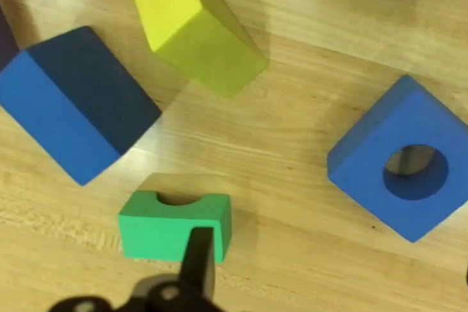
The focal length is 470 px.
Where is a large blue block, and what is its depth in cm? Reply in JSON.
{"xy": [413, 200], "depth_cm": 29.8}
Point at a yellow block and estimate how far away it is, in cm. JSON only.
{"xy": [197, 37], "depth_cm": 25.8}
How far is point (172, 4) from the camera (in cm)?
25.4
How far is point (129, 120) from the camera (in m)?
0.290
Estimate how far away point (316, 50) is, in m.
0.297
